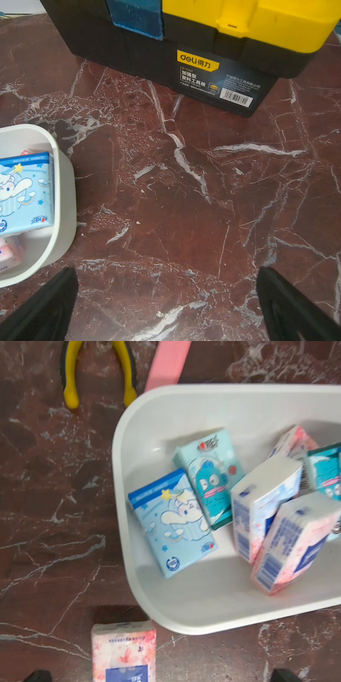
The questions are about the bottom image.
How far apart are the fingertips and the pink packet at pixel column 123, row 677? 103 millimeters
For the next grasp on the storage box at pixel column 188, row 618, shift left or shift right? Right
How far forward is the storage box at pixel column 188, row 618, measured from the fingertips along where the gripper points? 67 millimeters
